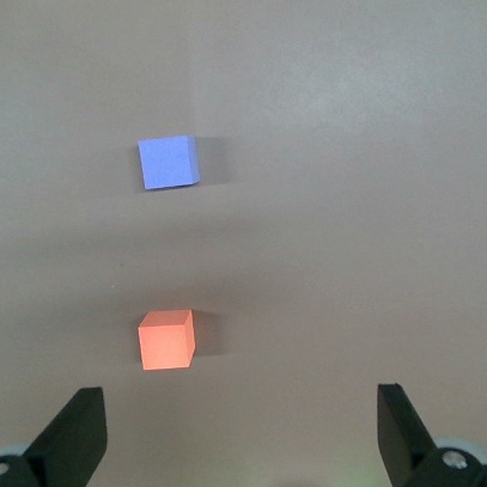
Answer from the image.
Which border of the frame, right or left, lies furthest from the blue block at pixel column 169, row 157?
right
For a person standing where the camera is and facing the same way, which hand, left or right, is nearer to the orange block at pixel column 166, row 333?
left
